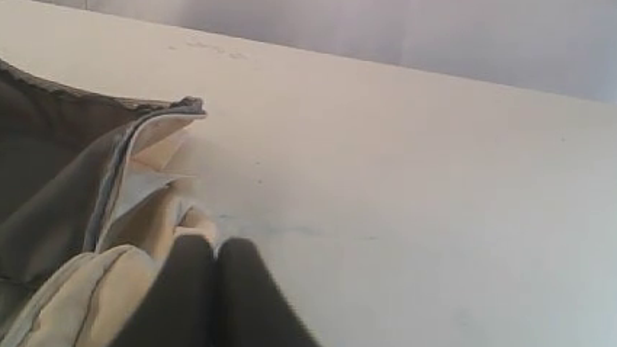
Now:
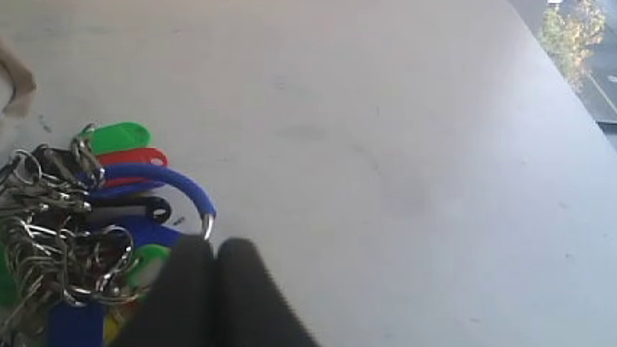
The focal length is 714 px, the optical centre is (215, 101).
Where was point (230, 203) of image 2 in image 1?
out of view
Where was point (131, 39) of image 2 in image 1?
[332, 245]
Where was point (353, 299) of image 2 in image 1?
out of view
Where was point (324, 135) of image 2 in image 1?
out of view
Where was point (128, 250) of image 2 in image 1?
out of view
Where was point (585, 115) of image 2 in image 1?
out of view
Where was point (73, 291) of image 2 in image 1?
out of view
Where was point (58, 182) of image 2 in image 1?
out of view
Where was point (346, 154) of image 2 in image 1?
out of view
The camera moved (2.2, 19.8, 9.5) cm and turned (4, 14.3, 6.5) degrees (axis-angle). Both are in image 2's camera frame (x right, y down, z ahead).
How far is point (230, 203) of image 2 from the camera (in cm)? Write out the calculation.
In image 1: out of view, so can't triangulate
Estimated depth ≈ 36.6 cm
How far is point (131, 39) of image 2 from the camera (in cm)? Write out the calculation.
In image 1: (332, 245)
Lens distortion: small
Without the rotation = (332, 245) rotated by (-4, -14.3, -6.5) degrees = (172, 292)
Parallax in y = 292 - 39 = 253 px
Pixels from centre = 292 - 101 = 191 px
Depth = (focal length * move down - pixels from centre * move ahead) / parallax = (714 * 19.8 - 191 * 9.5) / 253 = (14137.2 - 1814.5) / 253 = 12322.7 / 253 = 48.7 cm
